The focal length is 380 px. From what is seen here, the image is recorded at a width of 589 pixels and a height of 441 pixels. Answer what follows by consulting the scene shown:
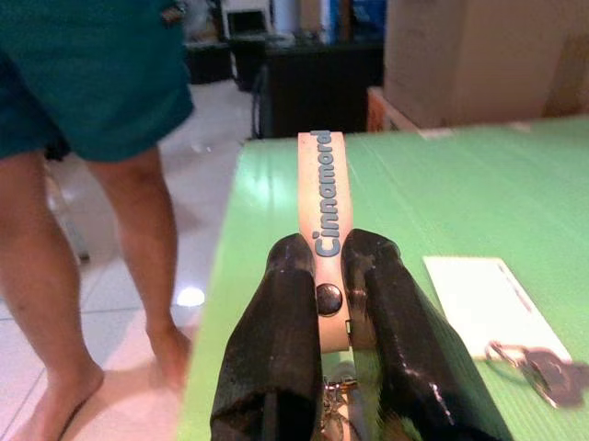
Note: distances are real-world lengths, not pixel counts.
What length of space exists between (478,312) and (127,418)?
0.767 metres

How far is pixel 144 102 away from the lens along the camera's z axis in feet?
1.625

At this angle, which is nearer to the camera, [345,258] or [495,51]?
[345,258]

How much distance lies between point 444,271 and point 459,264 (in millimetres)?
15

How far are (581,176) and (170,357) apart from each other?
796 mm

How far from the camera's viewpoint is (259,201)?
352 millimetres

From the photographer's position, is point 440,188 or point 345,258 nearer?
point 345,258

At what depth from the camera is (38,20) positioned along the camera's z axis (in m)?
0.390

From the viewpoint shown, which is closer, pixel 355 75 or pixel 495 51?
pixel 495 51

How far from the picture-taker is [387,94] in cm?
82.4

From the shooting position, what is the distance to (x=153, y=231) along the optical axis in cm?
68.0

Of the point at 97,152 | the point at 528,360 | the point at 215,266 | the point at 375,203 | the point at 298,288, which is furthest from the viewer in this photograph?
the point at 97,152

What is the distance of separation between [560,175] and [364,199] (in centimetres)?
20.9

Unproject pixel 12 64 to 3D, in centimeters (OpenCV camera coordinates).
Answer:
(-32.6, -18.5, 42.4)

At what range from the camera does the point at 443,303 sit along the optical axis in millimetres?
220

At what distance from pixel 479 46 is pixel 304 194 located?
522mm

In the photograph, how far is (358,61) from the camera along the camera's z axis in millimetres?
893

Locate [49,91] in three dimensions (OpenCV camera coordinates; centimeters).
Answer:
(-29.5, -16.0, 44.1)

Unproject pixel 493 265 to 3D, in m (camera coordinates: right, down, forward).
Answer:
(0.134, 0.027, 0.250)

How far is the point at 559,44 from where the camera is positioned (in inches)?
19.89

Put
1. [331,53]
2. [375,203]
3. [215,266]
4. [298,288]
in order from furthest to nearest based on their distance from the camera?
[331,53] > [375,203] > [215,266] > [298,288]

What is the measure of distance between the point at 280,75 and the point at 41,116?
1.818 ft

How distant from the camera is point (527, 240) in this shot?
0.277 m
